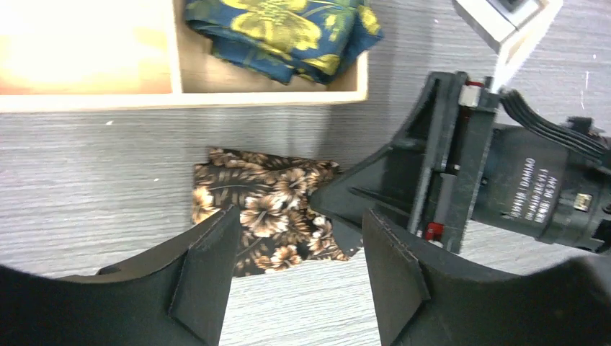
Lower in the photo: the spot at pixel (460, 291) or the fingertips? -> the spot at pixel (460, 291)
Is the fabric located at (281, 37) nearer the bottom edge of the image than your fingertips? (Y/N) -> N
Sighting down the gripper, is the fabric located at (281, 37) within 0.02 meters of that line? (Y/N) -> N
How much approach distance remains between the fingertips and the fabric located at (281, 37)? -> about 6.9 centimeters
